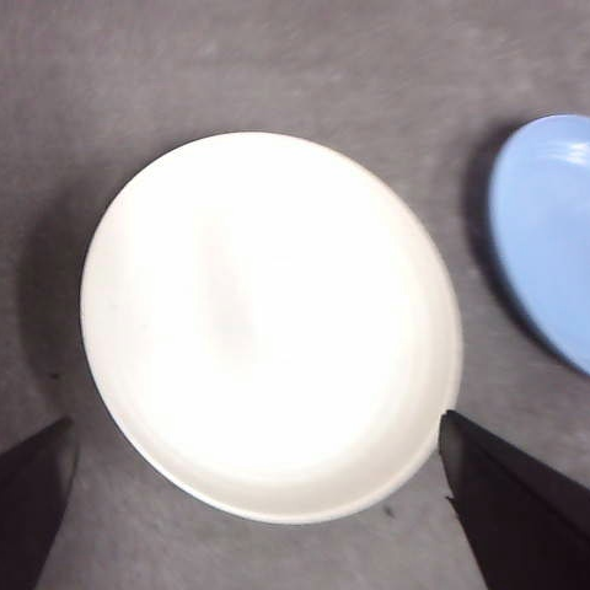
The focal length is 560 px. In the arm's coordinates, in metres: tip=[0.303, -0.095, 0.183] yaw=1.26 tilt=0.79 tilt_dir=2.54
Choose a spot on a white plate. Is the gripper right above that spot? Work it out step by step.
White plate: pixel (269, 326)
Going straight down, the gripper lands at: (175, 479)
Error right in the image: about 0.050 m
Error up in the image: about 0.082 m
Image right, in the arm's axes = (cos(yaw), sin(yaw)) = (cos(1.26), sin(1.26)) = (0.306, 0.952)
Image up, in the arm's axes = (-sin(yaw), cos(yaw)) = (-0.952, 0.306)
Move = error right * image right + error up * image up = 0.050 * (0.306, 0.952) + 0.082 * (-0.952, 0.306) = (-0.063, 0.073) m
New position = tip + move = (0.303, -0.095) + (-0.063, 0.073) = (0.240, -0.022) m
Distance to move = sqrt((-0.063)^2 + 0.073^2) = 0.096 m
Lined up (within 0.02 m)? 0.096 >= 0.02, so no
